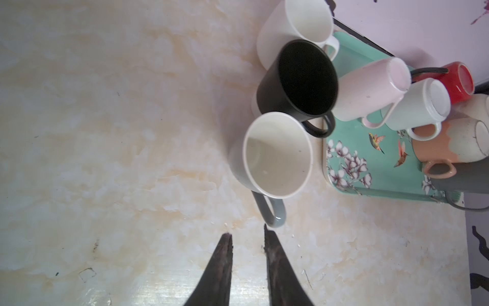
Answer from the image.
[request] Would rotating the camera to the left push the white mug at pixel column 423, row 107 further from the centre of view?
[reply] yes
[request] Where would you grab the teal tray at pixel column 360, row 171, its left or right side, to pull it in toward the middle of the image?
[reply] left
